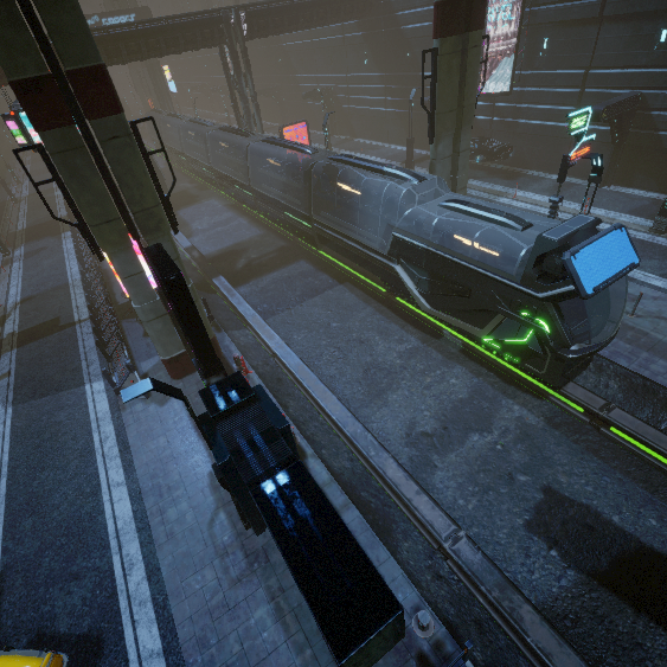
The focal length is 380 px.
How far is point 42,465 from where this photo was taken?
12503mm

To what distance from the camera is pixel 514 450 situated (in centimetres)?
1229

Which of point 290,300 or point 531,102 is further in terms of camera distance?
point 531,102

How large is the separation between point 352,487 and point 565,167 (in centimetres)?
1395

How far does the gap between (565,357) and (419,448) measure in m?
5.17

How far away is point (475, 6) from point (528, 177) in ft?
48.9

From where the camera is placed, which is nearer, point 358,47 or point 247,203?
point 247,203

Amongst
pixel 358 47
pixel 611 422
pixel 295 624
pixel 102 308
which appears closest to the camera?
pixel 295 624

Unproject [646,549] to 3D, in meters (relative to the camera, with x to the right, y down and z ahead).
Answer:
(7.80, 5.39, 9.86)

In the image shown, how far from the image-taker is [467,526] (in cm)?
1068

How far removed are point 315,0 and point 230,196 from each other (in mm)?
16277

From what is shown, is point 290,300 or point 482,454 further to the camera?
point 290,300

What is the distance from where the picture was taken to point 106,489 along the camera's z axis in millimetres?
11504

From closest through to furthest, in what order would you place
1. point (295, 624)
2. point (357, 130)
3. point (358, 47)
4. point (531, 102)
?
point (295, 624) → point (531, 102) → point (358, 47) → point (357, 130)

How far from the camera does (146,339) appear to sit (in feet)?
57.3

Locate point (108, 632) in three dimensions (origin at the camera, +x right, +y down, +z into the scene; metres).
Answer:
(-5.27, 6.97, 8.60)

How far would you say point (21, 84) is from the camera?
8646 mm

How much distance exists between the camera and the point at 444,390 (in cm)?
1451

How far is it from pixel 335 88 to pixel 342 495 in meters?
43.7

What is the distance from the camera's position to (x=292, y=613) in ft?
28.1

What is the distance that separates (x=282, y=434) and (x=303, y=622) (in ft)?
13.8

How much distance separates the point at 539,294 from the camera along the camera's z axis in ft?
36.2

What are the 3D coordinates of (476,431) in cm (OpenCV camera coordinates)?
(478, 330, 1297)
